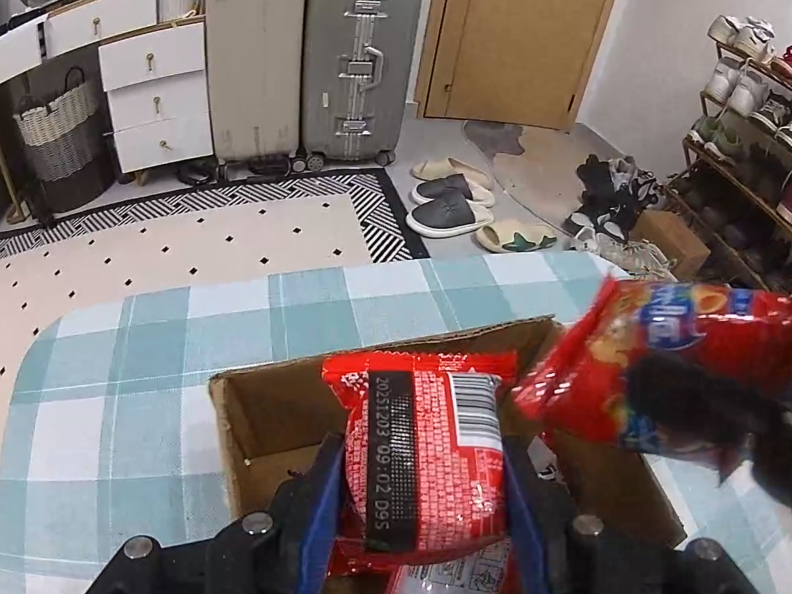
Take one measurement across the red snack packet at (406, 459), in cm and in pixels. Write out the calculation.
Actual size ≈ 4.2 cm
Opposite edges: (345, 462), (502, 455)
Size in the image = √((502 - 345)² + (462 - 455)²) = 157 px
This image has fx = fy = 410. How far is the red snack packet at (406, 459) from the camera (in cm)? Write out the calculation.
Distance = focal length × actual size / size in the image = 410 × 4.2 / 157 = 11.0 cm
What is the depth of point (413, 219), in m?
1.440
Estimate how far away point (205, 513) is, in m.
0.269
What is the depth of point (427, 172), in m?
1.707
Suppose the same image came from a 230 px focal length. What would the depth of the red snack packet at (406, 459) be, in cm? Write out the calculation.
Distance = focal length × actual size / size in the image = 230 × 4.2 / 157 = 6.2 cm
